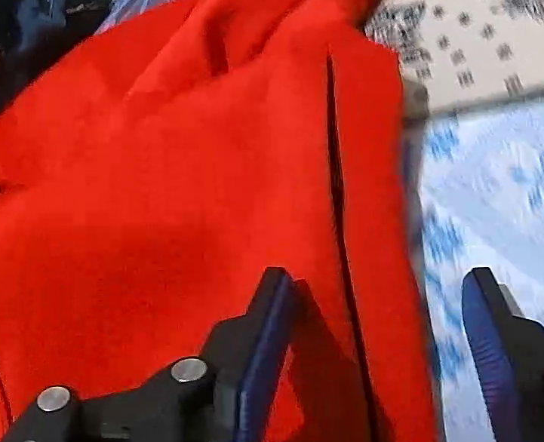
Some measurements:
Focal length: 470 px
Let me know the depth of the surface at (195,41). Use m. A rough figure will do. Roughly 0.24 m from the viewpoint.
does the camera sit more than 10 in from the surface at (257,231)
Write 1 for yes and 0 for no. 0
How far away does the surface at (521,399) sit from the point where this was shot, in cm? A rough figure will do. I'd say 7 cm.
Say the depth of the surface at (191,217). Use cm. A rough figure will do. About 17 cm from the camera.
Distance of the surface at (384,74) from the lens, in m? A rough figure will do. 0.16 m, roughly.
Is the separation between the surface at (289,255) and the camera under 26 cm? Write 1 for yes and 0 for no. 1
